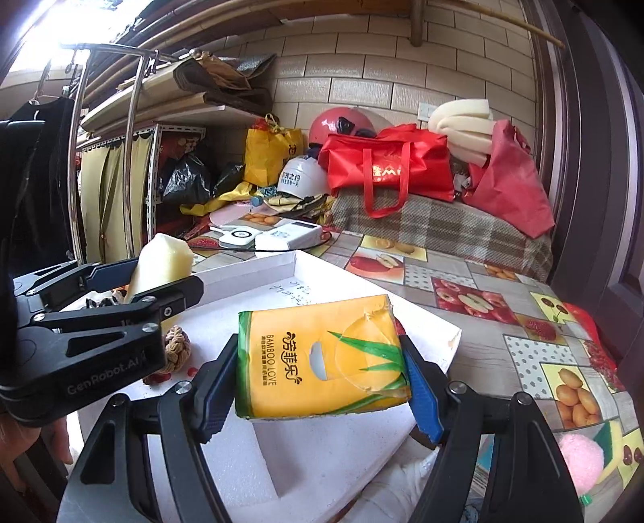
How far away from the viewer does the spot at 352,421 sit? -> 16.1 centimeters
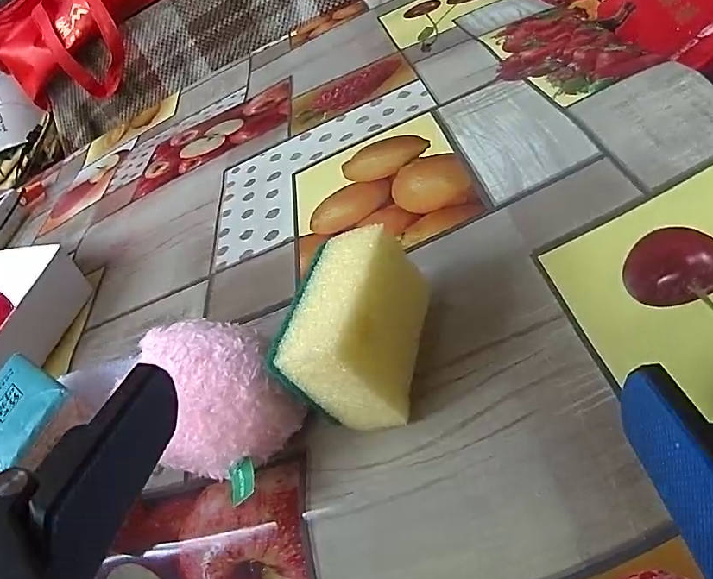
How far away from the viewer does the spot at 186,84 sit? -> 74.8 centimeters
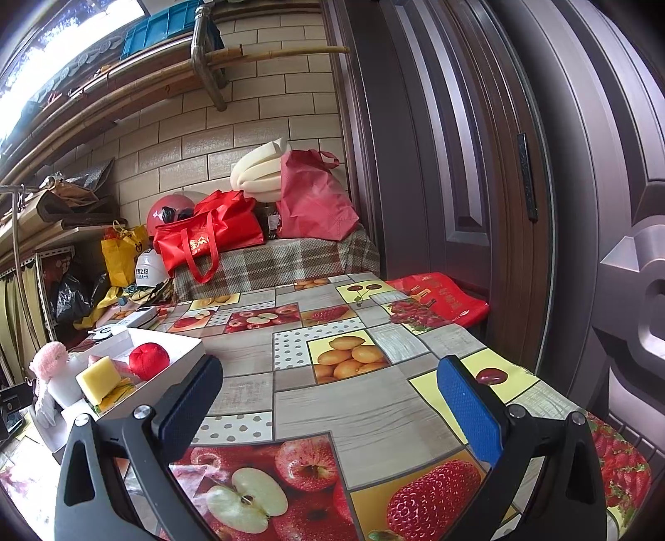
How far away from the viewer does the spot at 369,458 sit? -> 17.6 centimeters
